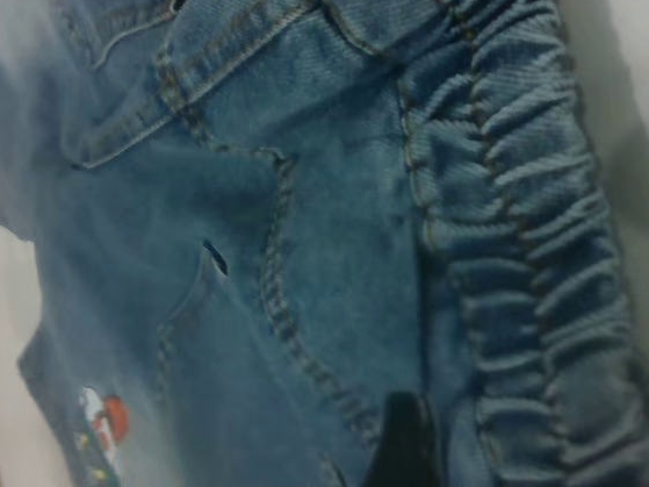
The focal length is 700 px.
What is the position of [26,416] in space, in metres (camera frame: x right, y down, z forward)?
(-0.274, 0.160, 0.659)

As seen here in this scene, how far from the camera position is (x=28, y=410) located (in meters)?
0.643

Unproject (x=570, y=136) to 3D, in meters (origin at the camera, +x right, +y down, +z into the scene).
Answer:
(0.051, -0.022, 0.148)

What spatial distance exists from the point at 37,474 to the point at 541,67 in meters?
0.656

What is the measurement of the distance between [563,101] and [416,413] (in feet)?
0.246

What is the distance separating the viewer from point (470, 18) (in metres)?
0.155

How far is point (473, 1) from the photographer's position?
15.3 cm

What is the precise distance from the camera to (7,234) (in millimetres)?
571

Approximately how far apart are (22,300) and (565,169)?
52.2cm

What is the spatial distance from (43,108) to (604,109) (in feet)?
1.018

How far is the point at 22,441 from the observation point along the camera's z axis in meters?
0.692

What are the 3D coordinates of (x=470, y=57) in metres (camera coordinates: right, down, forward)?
(0.033, -0.042, 0.159)

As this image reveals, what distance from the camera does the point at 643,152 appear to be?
15.4cm

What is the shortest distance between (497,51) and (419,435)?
89 mm

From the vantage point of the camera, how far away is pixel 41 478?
65.6 centimetres

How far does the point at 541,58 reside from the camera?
5.93 inches

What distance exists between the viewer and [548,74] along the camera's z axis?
5.89 inches
